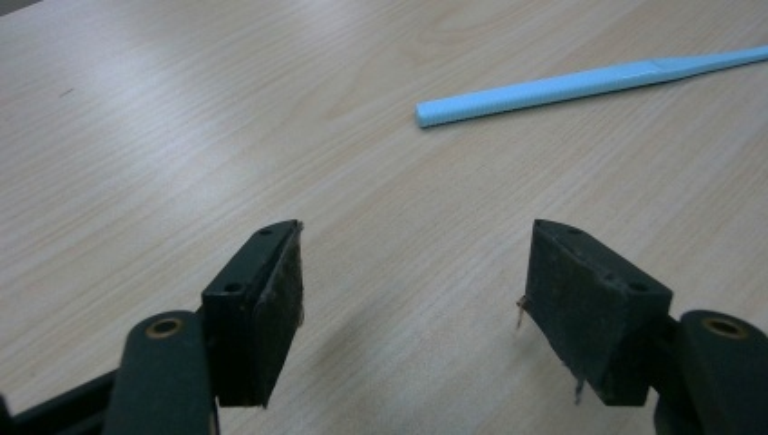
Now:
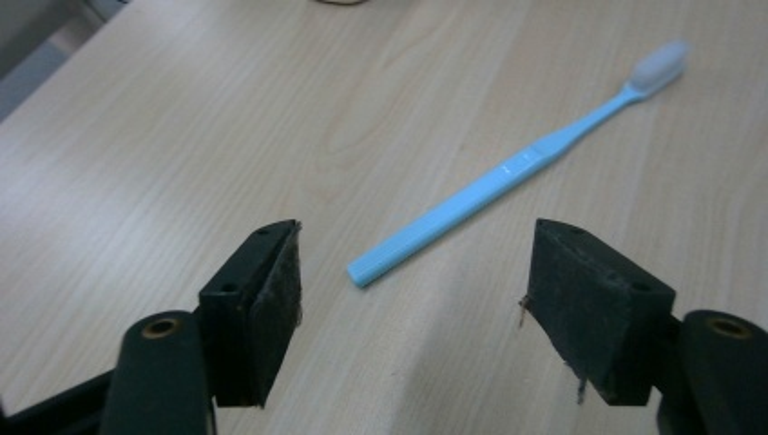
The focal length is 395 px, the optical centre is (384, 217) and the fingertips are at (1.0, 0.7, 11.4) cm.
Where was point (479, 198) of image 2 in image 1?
[576, 88]
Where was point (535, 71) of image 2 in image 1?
[679, 13]
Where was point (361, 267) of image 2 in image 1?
[432, 108]
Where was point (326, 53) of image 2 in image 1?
out of view
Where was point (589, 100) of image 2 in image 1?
[739, 40]
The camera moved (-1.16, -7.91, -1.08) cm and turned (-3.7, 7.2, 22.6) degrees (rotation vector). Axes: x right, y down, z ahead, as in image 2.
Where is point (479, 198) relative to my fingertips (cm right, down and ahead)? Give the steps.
Match in image 1: (576, 88)
Lens distortion: small
Without the rotation = (576, 88) rotated by (3.7, -7.2, -22.6) degrees = (457, 12)
Disparity in y = 12 - 198 = -186 px
Pixels from centre = 12 - 217 = -205 px
Depth = (focal length * move down - pixels from centre * move ahead) / disparity = (395 * (-7.91) - (-205) * (-1.08)) / (-186) = (-3124.45 - 221.4) / (-186) = -3345.85 / (-186) = 18.0 cm
Right of the camera = (x - centre x) * depth / focal length = (479 - 384) * 18.0 / 395 = 4.3 cm
Down from the camera = (y - centre y) * depth / focal length = (198 - 217) * 18.0 / 395 = -0.9 cm
Offset = (right, down, depth) - fingertips = (4.3, -0.9, 18.0) - (1.0, 0.7, 11.4) = (3.3, -1.6, 6.6) cm
Between the fingers? no
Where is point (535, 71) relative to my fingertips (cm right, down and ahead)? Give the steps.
Match in image 1: (679, 13)
Lens distortion: small
Without the rotation = (679, 13) rotated by (3.7, -7.2, -22.6) degrees = (520, -92)
Disparity in y = -92 - 71 = -163 px
Pixels from centre = -92 - 217 = -309 px
Depth = (focal length * move down - pixels from centre * move ahead) / disparity = (395 * (-7.91) - (-309) * (-1.08)) / (-163) = (-3124.45 - 333.72) / (-163) = -3458.17 / (-163) = 21.2 cm
Right of the camera = (x - centre x) * depth / focal length = (535 - 384) * 21.2 / 395 = 8.1 cm
Down from the camera = (y - centre y) * depth / focal length = (71 - 217) * 21.2 / 395 = -7.8 cm
Offset = (right, down, depth) - fingertips = (8.1, -7.8, 21.2) - (1.0, 0.7, 11.4) = (7.1, -8.5, 9.8) cm
Between the fingers? no
